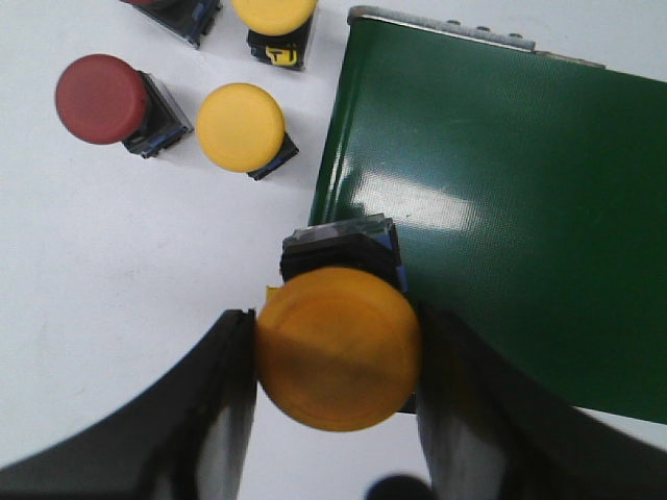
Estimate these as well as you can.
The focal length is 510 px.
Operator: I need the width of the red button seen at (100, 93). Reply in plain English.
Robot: Edge to edge, the red button seen at (100, 93) spans 3.8 centimetres.
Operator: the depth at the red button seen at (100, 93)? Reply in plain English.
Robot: Seen from the camera, the red button seen at (100, 93) lies at a depth of 22.0 centimetres.
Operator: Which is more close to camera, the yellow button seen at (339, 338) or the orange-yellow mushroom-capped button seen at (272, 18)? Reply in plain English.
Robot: In the comparison between the yellow button seen at (339, 338) and the orange-yellow mushroom-capped button seen at (272, 18), the closer to the camera is the yellow button.
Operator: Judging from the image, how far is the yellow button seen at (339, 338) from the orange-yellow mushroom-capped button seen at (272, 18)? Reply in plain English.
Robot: From the yellow button seen at (339, 338) to the orange-yellow mushroom-capped button seen at (272, 18) it is 16.0 centimetres.
